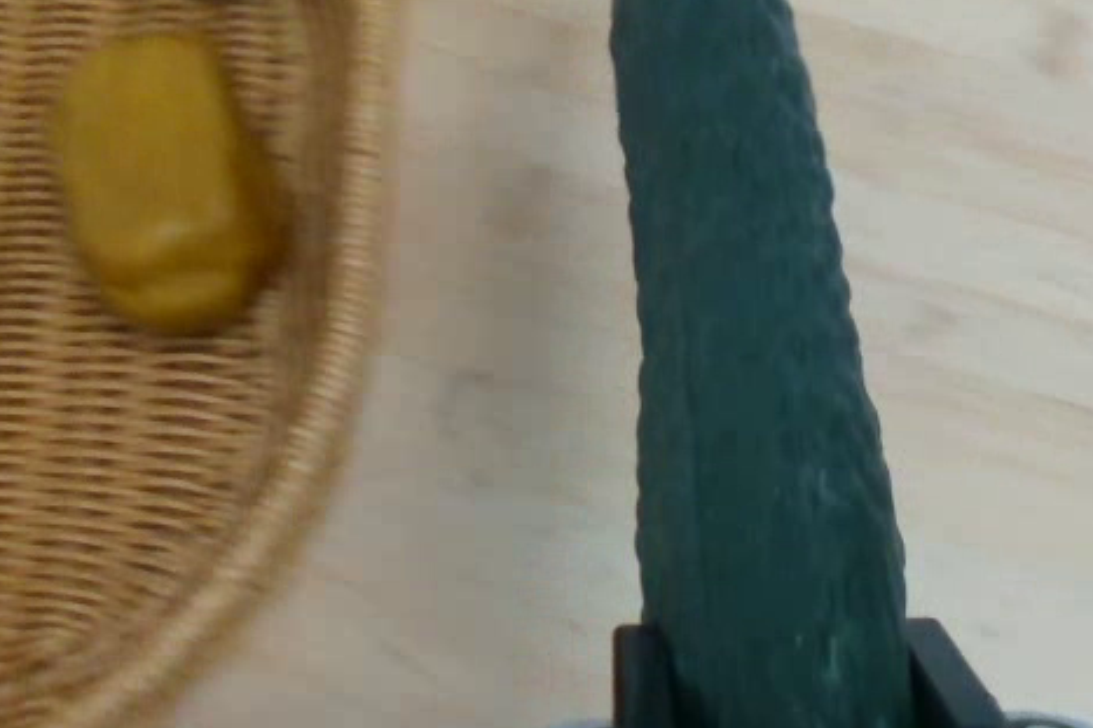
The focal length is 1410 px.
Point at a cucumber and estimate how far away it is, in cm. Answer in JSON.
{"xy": [771, 548], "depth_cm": 17.8}
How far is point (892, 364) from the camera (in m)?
0.402
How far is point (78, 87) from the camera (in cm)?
39.1
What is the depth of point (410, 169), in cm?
43.8
